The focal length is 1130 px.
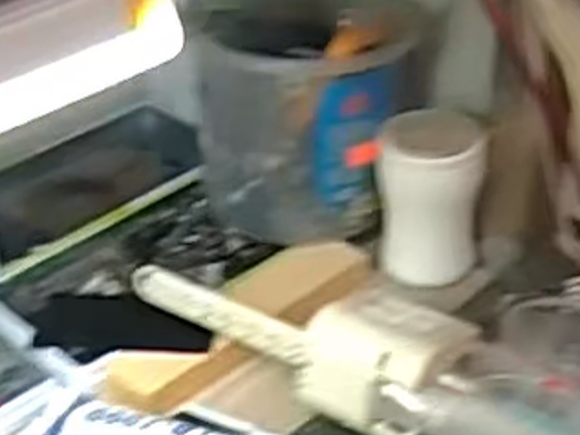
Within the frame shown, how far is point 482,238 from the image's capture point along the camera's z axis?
0.63 metres

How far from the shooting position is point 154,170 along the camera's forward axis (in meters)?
0.72

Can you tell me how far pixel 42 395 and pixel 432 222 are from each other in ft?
0.72

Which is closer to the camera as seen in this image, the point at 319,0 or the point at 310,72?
the point at 310,72

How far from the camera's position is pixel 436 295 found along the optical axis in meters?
0.61

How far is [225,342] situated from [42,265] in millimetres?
136

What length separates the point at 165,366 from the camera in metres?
0.54

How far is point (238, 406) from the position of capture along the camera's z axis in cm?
53.0

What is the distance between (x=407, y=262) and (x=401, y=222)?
0.02 metres

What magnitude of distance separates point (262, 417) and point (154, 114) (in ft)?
0.97

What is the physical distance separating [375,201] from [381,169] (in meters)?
0.03

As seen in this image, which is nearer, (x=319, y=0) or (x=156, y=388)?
(x=156, y=388)

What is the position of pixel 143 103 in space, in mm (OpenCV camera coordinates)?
(-97, -76, 757)

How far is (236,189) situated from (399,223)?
0.09 meters

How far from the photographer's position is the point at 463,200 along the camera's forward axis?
0.59 m

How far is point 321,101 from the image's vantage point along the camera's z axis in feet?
1.86

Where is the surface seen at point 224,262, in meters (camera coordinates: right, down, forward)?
(-0.036, 0.025, 0.622)

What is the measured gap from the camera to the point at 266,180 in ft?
1.95

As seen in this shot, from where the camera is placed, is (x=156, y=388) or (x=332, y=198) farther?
(x=332, y=198)

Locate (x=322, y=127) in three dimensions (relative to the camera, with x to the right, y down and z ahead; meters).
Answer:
(0.017, -0.046, 0.578)

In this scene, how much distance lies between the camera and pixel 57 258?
0.63m
